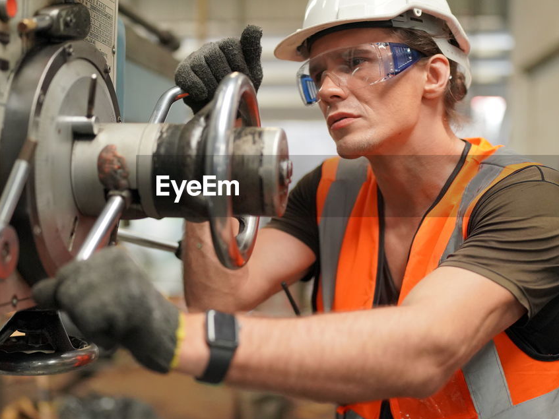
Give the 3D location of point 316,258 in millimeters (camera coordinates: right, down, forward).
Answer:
(83, 111, 1435)

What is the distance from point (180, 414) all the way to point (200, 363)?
11.3 feet

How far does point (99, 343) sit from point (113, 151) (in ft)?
0.72

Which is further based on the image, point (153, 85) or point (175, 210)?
point (153, 85)

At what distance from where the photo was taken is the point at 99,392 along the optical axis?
3.74 metres

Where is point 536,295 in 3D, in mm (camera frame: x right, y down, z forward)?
(375, 125, 939)

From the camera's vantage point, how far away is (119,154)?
0.72m

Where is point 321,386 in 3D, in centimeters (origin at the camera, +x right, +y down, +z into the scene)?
(5, 20, 73)

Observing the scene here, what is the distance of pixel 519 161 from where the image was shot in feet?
3.73

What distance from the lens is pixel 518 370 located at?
1073mm

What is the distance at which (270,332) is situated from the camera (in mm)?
702

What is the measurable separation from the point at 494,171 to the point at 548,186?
0.40 feet

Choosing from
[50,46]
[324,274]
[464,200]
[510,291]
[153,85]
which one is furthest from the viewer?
[153,85]

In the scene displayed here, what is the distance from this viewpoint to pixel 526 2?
4.85 m

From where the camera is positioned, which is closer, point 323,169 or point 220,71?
point 220,71

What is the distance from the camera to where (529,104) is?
16.9 ft

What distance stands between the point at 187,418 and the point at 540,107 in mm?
3409

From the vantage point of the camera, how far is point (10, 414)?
3.06 meters

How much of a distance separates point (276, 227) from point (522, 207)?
0.57 metres

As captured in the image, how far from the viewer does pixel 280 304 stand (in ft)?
15.5

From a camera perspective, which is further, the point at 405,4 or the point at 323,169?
the point at 323,169

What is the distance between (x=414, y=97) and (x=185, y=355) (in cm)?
78

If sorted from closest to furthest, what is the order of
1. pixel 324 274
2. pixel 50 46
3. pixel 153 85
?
pixel 50 46 → pixel 324 274 → pixel 153 85
